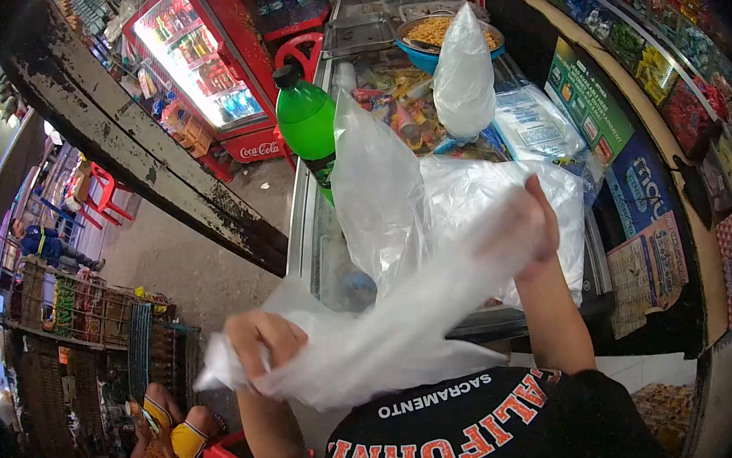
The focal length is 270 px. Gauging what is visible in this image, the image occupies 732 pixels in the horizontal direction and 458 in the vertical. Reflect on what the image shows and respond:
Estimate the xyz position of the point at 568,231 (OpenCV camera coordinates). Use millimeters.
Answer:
(378, 0, 399)

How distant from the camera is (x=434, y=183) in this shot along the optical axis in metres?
0.536

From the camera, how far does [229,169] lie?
1.960 metres

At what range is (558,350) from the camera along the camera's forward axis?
0.205 m

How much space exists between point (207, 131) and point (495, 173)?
1738 mm

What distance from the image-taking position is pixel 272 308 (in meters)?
0.275

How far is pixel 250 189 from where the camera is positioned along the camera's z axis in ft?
5.842

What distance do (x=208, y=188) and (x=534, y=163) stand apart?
62.4 centimetres

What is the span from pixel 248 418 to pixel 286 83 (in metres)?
1.314

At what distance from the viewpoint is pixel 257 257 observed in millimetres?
558

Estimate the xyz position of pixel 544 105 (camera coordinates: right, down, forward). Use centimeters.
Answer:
(43.9, -31.6, 50.9)

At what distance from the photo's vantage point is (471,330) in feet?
0.595

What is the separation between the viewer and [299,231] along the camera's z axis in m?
0.550

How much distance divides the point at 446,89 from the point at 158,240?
279.1cm

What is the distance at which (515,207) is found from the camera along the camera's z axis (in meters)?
0.152

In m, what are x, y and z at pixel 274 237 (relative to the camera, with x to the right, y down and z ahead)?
(-0.222, 0.018, 0.626)
